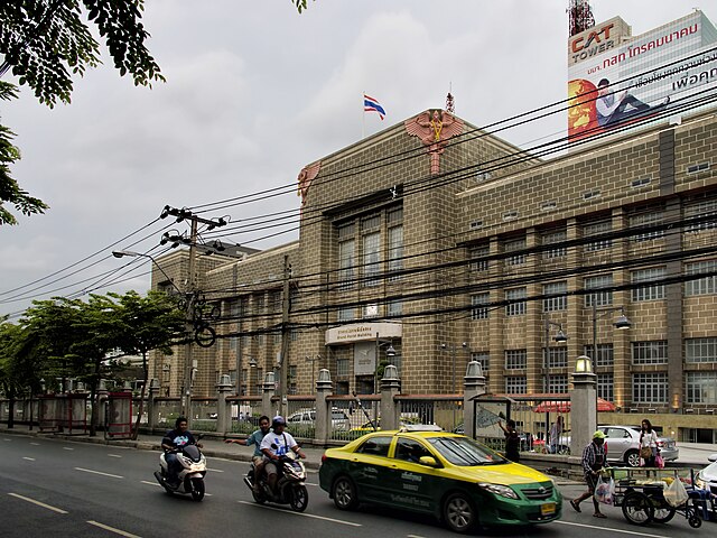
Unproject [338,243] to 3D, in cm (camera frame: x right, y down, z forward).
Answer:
(-158, -203, 6003)

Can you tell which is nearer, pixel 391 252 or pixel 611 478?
pixel 611 478

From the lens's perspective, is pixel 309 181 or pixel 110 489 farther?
pixel 309 181

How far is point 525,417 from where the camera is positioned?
68.9 ft

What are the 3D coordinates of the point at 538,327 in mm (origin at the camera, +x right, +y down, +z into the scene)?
(11303, 3697, 46812)

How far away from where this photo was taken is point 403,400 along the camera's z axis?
82.0 feet

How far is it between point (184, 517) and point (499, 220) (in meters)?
38.6

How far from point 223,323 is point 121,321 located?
41.9m

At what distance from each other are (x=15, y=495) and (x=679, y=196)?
118ft

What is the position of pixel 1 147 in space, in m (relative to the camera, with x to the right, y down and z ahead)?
(-5.40, -1.84, 11.27)

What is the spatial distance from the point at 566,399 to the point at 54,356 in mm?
26176

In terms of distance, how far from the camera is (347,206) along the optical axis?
57.4 m

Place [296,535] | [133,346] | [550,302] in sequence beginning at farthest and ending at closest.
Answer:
[550,302]
[133,346]
[296,535]

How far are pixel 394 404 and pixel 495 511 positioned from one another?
1426 centimetres

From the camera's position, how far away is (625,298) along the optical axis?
4300 centimetres

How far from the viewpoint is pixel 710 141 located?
3897 centimetres

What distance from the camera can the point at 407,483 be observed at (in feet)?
40.4

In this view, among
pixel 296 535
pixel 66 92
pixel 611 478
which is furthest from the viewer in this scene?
pixel 611 478

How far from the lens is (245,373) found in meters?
73.6

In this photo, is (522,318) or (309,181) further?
(309,181)

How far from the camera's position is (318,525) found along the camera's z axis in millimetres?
11766

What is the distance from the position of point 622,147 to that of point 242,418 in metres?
26.3

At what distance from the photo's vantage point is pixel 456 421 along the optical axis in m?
23.0
